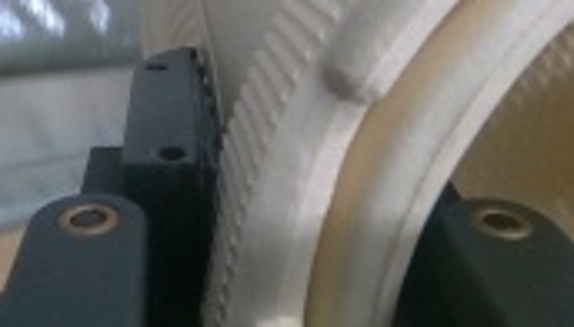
If I'm looking through this camera, how far away is the surface at 388,148?
The surface at 388,148 sits about 7.4 cm away.

What is the depth value of the surface at 55,75?
About 39.8 cm.

Range to the surface at 402,131?
The depth is 7.4 cm.

Find the depth of the surface at 105,205.
About 7.7 cm.

